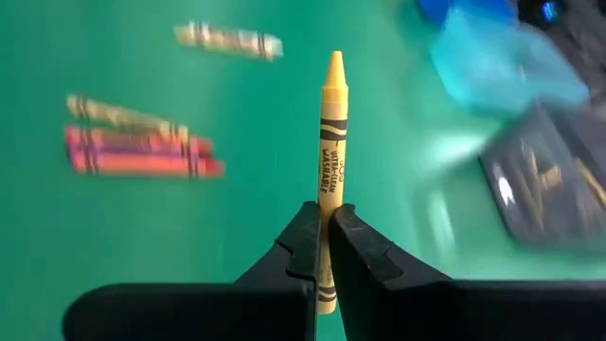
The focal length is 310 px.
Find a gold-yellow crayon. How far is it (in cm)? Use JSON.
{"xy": [333, 123], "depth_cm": 9.5}
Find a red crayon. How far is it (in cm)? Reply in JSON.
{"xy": [101, 140], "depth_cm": 20.0}
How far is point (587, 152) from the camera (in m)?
0.38
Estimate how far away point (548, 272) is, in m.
0.30
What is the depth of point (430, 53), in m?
0.44
